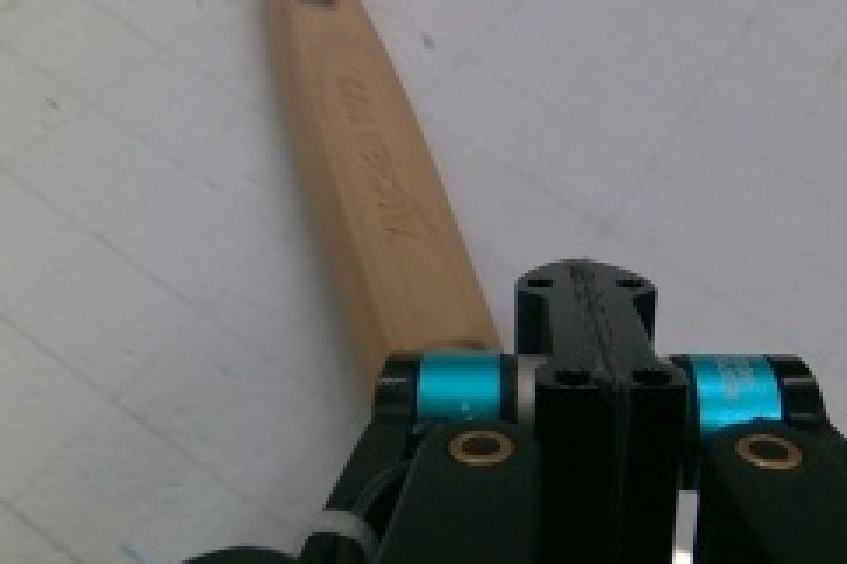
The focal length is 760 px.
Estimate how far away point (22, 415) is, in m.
0.11
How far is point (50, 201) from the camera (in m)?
0.13
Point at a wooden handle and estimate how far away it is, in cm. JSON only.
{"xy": [414, 303], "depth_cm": 11.1}
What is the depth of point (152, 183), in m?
0.14
